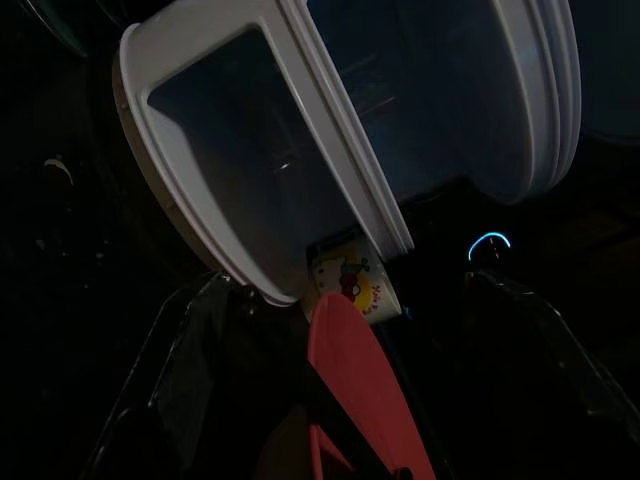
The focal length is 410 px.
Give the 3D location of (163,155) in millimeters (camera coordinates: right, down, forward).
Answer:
(-106, -55, 268)

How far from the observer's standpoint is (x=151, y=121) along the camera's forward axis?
265mm

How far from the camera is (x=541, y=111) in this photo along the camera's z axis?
24.3 cm

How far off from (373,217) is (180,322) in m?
0.209

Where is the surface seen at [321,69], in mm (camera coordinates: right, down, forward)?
(-2, -97, 232)

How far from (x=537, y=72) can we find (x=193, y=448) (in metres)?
0.247

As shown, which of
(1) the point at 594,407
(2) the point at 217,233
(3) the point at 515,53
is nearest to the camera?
(1) the point at 594,407

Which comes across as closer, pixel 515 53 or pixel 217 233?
pixel 515 53

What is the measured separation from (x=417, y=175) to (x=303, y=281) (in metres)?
0.187

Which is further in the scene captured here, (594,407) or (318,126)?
(318,126)

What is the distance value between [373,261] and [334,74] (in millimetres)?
214

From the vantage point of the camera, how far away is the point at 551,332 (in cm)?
7.5

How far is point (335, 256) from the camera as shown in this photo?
16.91 inches

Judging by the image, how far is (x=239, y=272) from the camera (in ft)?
1.017

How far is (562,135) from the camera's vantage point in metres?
0.259

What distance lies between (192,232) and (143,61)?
0.115 metres

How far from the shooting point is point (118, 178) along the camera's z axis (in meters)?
0.274

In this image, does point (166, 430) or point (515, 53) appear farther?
point (515, 53)

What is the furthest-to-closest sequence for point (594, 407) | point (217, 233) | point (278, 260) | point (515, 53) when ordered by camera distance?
1. point (278, 260)
2. point (217, 233)
3. point (515, 53)
4. point (594, 407)

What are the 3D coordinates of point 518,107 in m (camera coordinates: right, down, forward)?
(0.117, -0.079, 0.244)

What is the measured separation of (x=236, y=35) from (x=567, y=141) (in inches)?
8.66

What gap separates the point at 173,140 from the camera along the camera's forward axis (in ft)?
0.942

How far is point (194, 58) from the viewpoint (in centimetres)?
25.3
